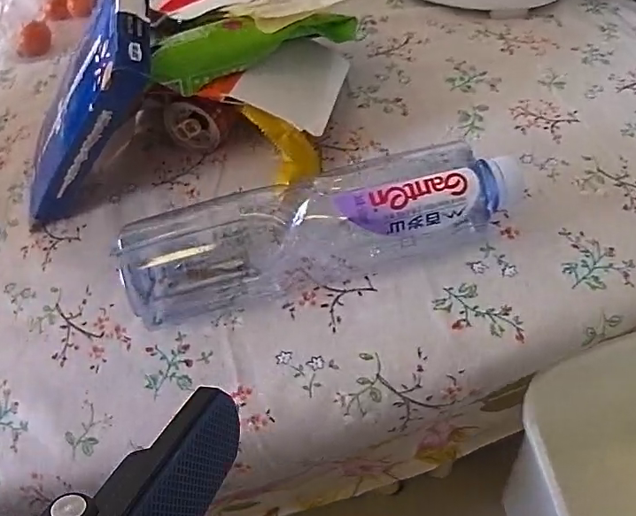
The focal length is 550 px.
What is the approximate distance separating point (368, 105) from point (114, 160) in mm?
208

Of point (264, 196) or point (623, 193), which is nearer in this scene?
point (264, 196)

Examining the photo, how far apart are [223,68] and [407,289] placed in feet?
0.581

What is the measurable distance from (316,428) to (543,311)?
0.140 metres

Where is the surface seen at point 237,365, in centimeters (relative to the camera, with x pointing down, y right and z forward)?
(5.8, -4.6, 29.5)

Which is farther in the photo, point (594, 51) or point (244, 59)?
point (594, 51)

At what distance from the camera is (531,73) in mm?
417

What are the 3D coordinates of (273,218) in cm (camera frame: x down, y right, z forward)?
(-2.1, -2.4, 29.3)

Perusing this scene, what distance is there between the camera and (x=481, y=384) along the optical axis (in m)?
0.278

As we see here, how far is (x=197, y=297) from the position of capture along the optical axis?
1.022 ft

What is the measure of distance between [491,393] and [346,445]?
9.7 cm

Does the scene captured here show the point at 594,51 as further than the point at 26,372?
Yes

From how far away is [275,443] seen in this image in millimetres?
272

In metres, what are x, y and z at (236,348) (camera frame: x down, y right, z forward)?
(0.050, -0.047, 0.303)

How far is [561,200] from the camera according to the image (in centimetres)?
33.0

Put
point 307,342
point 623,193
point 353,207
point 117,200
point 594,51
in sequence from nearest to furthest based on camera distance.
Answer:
point 353,207 < point 307,342 < point 623,193 < point 117,200 < point 594,51

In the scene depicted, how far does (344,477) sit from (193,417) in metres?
0.286

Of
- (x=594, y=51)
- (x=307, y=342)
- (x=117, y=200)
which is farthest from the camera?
(x=594, y=51)

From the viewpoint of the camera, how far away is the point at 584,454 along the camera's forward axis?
486mm

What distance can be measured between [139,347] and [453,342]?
182mm

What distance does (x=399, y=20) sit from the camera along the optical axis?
0.483 metres

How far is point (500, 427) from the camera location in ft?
1.239

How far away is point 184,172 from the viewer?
0.394 m
